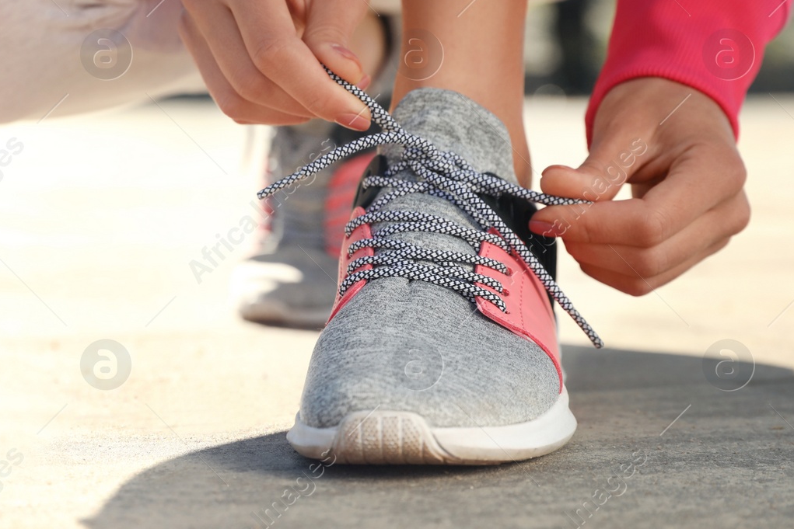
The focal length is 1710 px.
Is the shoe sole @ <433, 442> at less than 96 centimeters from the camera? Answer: yes
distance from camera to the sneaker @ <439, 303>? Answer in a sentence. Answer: The camera's distance to the sneaker @ <439, 303> comes out to 60.4 centimeters.
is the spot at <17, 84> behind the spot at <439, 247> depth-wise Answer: yes
